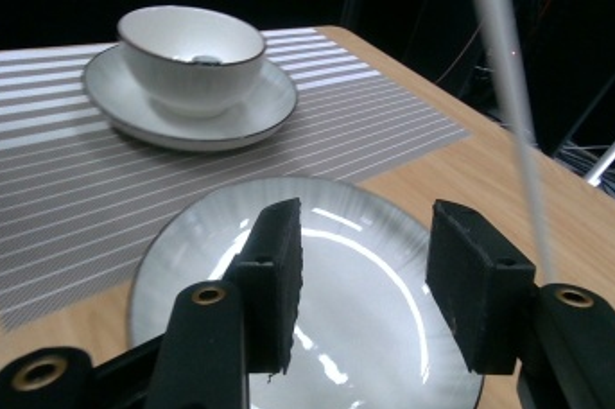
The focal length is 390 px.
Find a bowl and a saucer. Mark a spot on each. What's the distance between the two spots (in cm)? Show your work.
Bowl: pixel (192, 49), depth ≈ 36.0 cm
Saucer: pixel (187, 128), depth ≈ 33.0 cm
Difference in the image plane ≈ 8.0 cm
Depth difference = 36.0 - 33.0 = 3.0 cm
Straight-line distance = √(difference in the image plane² + depth difference²) = √(8.0² + 3.0²) = 8.5 cm
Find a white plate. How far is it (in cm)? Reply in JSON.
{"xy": [377, 377], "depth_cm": 20.8}
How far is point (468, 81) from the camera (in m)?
1.550
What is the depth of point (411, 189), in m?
0.352
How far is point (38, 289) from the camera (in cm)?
21.1
